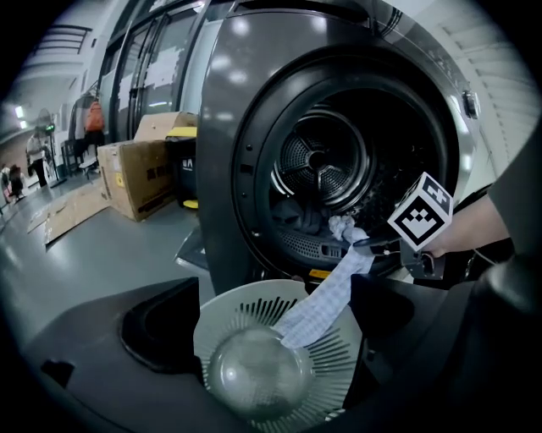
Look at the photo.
(1) ok so pixel (292, 208) and pixel (254, 232), which one is further away from the camera in this shot
A. pixel (254, 232)
B. pixel (292, 208)
Solution: B. pixel (292, 208)
(2) Report the depth value at pixel (299, 258).
A. 68 millimeters
B. 34 millimeters
C. 267 millimeters
D. 134 millimeters
Solution: C. 267 millimeters
(3) Distance of pixel (177, 166) from the lens?
A. 965 millimeters
B. 678 millimeters
C. 476 millimeters
Solution: B. 678 millimeters
(4) Can you tell if pixel (181, 161) is closer to the camera than pixel (174, 249)?
A. No
B. Yes
Solution: A. No
(5) please estimate depth for pixel (271, 98)
A. 68 millimeters
B. 126 millimeters
Solution: B. 126 millimeters
(6) Q: distance between pixel (271, 98) and pixel (181, 161)?
A. 802 millimeters
B. 411 millimeters
Solution: A. 802 millimeters
(7) Tell me the distance between pixel (254, 232) and pixel (177, 166).
A. 1520 millimeters
B. 815 millimeters
C. 2833 millimeters
Solution: B. 815 millimeters
